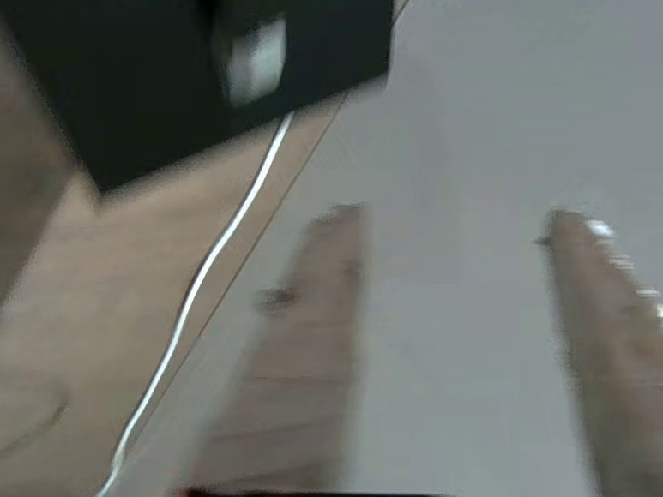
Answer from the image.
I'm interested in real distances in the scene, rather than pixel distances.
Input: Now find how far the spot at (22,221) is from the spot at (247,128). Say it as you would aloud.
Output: two hundred forty-six millimetres
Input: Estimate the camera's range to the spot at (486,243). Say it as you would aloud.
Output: four hundred thirty-eight millimetres
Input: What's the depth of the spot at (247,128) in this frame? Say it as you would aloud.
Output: two hundred eighty-four millimetres
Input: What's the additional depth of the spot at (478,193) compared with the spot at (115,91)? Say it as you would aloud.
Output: two hundred twelve millimetres
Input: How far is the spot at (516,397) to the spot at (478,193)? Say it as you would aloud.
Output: one hundred sixty-seven millimetres
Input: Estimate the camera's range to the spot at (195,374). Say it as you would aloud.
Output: six hundred ninety-eight millimetres
